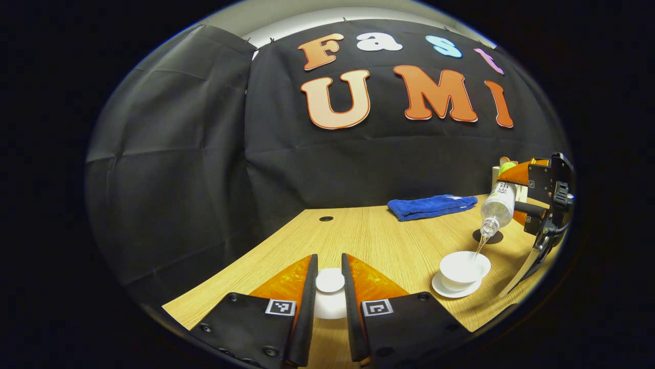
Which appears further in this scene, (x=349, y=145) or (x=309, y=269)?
(x=349, y=145)

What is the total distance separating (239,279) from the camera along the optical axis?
0.251 meters

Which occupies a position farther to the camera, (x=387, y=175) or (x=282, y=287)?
(x=387, y=175)

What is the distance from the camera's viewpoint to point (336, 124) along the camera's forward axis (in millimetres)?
663

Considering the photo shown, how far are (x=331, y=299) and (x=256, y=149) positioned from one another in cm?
77.7

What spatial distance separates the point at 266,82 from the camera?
2.126 ft

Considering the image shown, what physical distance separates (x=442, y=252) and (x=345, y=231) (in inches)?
12.10

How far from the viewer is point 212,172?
497 mm

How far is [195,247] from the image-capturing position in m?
0.385

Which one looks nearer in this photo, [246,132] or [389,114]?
[389,114]

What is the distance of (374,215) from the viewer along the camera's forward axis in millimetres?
623

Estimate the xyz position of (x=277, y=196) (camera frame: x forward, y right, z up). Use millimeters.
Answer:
(783, -251, -51)

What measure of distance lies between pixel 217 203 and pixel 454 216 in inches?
34.36

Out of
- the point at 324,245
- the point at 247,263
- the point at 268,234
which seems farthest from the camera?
the point at 268,234

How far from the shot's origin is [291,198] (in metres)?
0.795

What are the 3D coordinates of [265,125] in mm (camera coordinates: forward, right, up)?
(697, -303, 340)

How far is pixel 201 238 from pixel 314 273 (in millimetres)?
546

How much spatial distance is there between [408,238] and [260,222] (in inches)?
26.93

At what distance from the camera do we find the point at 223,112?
52.6 cm

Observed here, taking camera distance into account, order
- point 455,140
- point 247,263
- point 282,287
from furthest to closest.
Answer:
point 455,140
point 247,263
point 282,287

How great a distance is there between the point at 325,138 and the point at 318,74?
38.3 centimetres

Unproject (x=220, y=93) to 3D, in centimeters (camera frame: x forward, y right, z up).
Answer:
(48.4, -47.1, 46.5)

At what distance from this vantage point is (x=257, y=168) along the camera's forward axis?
0.737 metres
